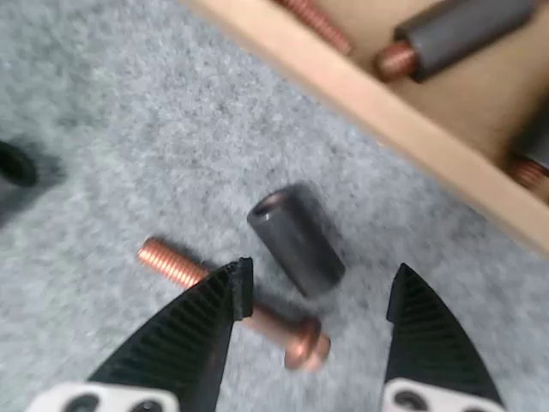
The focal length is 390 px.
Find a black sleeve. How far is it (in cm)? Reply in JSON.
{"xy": [297, 239], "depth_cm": 12.1}
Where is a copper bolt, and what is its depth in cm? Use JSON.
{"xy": [172, 263], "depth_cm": 13.0}
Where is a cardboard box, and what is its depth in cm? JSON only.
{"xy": [369, 94], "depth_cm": 5.9}
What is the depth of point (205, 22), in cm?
11.6
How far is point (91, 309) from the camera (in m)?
0.14
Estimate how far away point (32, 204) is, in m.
0.13
